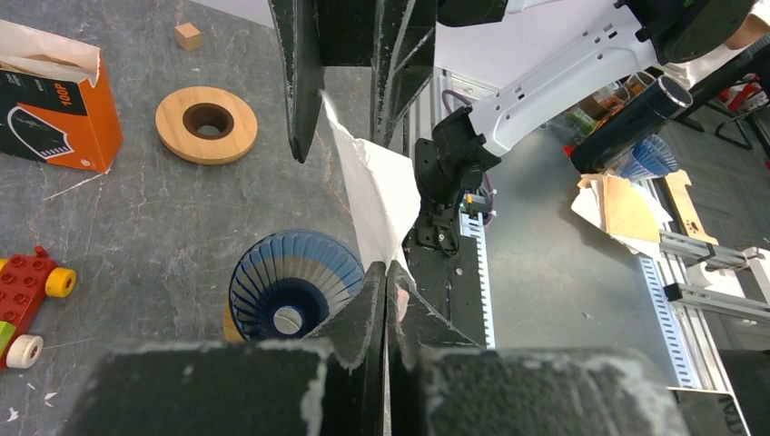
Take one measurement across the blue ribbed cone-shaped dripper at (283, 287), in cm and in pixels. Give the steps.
Real span ≈ 9.3 cm
Opposite edges: (234, 324), (342, 244)
Span in pixels = √((342 - 234)² + (324 - 244)²) = 134 px
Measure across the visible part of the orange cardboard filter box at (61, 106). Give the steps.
Real span ≈ 13.5 cm
Opposite edges: (61, 36), (61, 164)
Span in pixels = 164 - 36 = 128 px
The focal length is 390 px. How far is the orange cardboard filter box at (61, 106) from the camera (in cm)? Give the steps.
Distance = focal length · real span / span in pixels = 390 · 13.5 / 128 = 41.1 cm
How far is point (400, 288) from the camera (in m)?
0.111
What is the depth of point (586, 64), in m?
0.404
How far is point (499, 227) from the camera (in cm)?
63.5
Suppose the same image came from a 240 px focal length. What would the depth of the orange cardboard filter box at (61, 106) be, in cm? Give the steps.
Distance = focal length · real span / span in pixels = 240 · 13.5 / 128 = 25.3 cm
